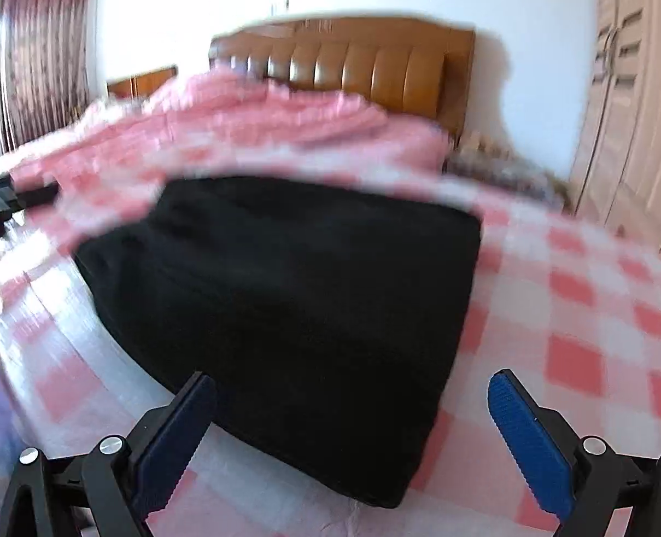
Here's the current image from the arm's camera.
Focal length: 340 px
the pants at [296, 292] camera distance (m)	0.174
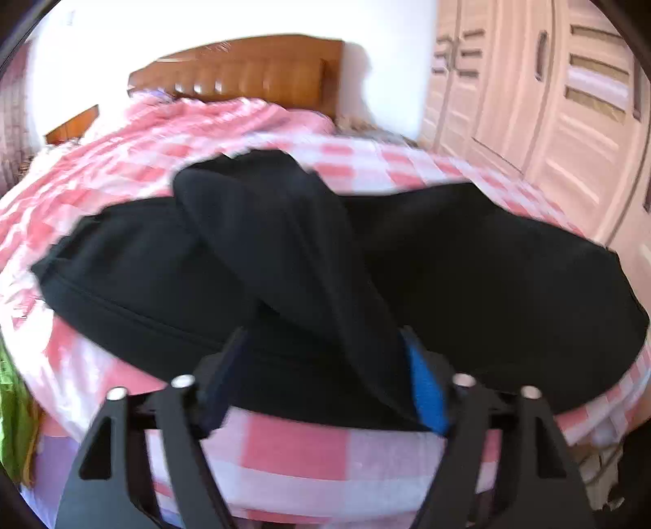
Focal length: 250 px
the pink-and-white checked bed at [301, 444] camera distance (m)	0.107
